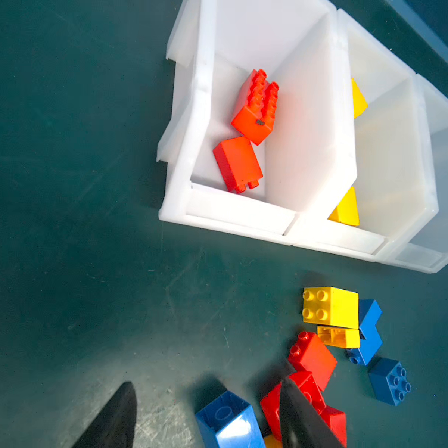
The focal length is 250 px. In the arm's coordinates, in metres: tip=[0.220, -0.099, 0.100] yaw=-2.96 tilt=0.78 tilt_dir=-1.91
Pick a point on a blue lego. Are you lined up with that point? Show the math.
Blue lego: pixel (227, 422)
Where the gripper would land if it went straight down: (144, 343)
Error right in the picture ≈ 0.050 m
Error up in the picture ≈ -0.047 m
Picture right, in the arm's axes = (cos(yaw), sin(yaw)) = (cos(-2.96), sin(-2.96)) = (-0.984, -0.181)
Picture up, in the arm's axes = (-sin(yaw), cos(yaw)) = (0.181, -0.984)
Move = error right × picture right + error up × picture up = 0.050 × (-0.984, -0.181) + (-0.047) × (0.181, -0.984) = (-0.058, 0.037) m
New position = tip + move = (0.220, -0.099) + (-0.058, 0.037) = (0.162, -0.062) m
Length of the move = √((-0.058)² + 0.037²) = 0.069 m
Lined up (within 0.02 m)? 0.069 ≥ 0.02, so no
